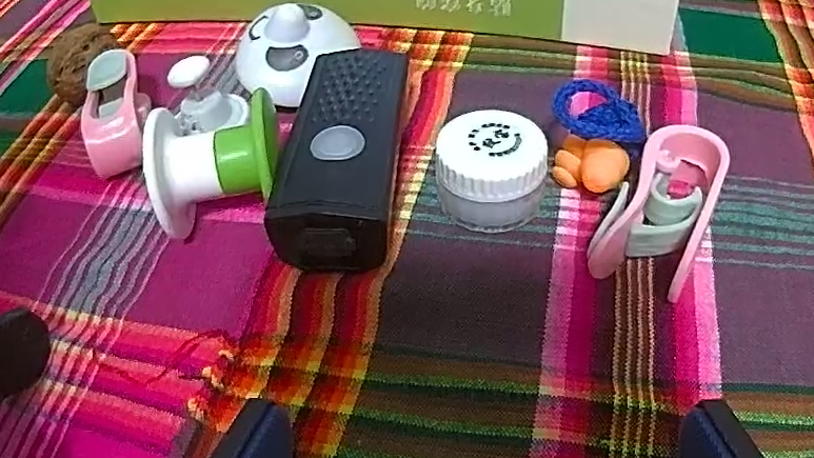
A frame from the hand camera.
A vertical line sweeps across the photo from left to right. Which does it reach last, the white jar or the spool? The white jar.
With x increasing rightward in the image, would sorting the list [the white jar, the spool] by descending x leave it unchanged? Yes.
